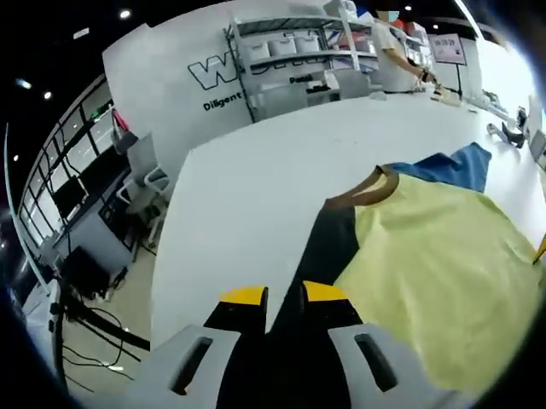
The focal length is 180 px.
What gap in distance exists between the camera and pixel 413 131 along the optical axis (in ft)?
1.293

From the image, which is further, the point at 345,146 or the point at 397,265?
the point at 345,146

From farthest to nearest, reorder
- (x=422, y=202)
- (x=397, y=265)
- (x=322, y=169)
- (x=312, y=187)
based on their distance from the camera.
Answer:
(x=322, y=169) > (x=312, y=187) > (x=422, y=202) > (x=397, y=265)

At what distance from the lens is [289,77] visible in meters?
2.208

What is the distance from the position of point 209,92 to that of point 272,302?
8.377ft

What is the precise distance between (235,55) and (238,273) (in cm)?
263.3

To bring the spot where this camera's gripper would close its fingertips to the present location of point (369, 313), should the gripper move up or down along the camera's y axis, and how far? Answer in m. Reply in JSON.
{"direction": "down", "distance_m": 0.043}

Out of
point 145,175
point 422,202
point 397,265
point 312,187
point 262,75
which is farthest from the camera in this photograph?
point 262,75

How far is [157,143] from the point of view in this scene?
194.7 centimetres

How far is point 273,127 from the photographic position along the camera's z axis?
2.288 ft

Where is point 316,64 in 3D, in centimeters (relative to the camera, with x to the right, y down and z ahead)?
(63.0, -223.4, 220.9)

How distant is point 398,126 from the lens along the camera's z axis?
1.452 feet

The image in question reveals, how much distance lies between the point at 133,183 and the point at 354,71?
2877 mm

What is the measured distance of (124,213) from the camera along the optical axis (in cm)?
135.4

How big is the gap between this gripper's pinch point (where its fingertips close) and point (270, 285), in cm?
7.0

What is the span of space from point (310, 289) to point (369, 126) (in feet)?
1.810

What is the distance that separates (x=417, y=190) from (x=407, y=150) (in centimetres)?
16.8

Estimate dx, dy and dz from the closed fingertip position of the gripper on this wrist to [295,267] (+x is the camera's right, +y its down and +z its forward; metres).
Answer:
(0.023, 0.021, 0.068)

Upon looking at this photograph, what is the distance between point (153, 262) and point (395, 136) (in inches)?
75.07

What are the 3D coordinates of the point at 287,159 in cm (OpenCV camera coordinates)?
(2.2, -10.2, 41.0)

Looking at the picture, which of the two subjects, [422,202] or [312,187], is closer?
[422,202]

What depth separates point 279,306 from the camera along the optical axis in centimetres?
16.0

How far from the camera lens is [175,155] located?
7.038ft

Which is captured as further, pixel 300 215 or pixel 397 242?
pixel 300 215

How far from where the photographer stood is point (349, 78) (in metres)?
1.667

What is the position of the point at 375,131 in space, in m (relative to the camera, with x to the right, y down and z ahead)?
(0.282, -0.208, 0.436)

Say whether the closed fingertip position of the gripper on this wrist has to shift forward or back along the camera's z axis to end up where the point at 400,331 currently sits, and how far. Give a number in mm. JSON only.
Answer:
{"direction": "back", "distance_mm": 27}
